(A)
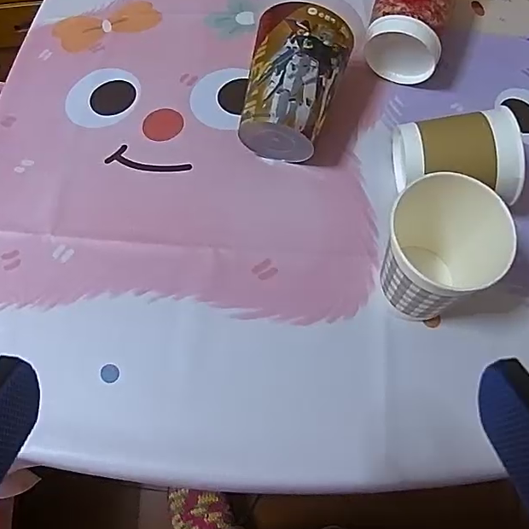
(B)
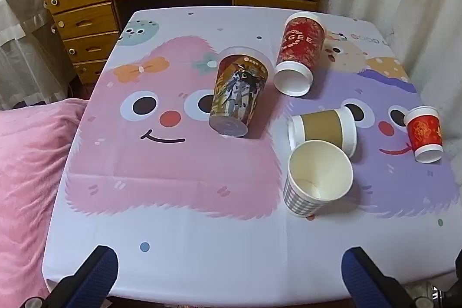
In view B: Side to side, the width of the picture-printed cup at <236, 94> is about 2.4 inches.
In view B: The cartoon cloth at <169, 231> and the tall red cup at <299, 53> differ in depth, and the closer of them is the cartoon cloth.
